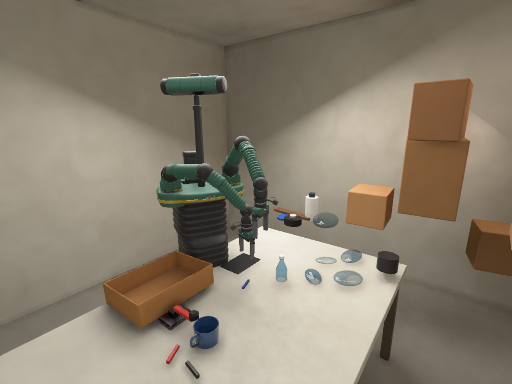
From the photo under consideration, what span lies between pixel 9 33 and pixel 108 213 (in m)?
1.68

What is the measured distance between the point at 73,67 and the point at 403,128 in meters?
3.14

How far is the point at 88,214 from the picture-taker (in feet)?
8.90

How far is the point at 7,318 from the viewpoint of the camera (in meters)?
2.32

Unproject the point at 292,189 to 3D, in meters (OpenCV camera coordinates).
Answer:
(0.483, -0.033, 3.586)

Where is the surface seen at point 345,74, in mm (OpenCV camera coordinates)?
(956, -1256, 2898)

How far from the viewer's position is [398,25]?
2528mm

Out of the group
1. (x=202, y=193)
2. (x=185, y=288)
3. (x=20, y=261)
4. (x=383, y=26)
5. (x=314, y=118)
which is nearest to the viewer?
(x=185, y=288)

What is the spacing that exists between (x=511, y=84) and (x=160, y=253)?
3863mm

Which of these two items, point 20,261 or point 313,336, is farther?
point 20,261

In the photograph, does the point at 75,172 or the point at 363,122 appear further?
the point at 363,122

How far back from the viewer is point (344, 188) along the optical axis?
3.15 metres

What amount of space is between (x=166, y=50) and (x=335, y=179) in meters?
2.46

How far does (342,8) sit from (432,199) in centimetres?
196.8

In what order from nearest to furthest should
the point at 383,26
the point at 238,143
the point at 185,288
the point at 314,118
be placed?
the point at 185,288
the point at 238,143
the point at 383,26
the point at 314,118

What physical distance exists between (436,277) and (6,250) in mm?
3947

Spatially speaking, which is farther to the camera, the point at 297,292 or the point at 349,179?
the point at 349,179

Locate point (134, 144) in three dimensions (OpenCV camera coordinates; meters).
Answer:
(-1.337, -0.523, 2.984)

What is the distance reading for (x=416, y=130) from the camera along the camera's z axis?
1859 millimetres

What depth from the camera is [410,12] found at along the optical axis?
2455 mm

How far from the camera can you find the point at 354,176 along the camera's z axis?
10.018 feet

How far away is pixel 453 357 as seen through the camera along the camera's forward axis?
195.2 cm

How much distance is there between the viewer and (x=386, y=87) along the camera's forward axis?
8.818ft
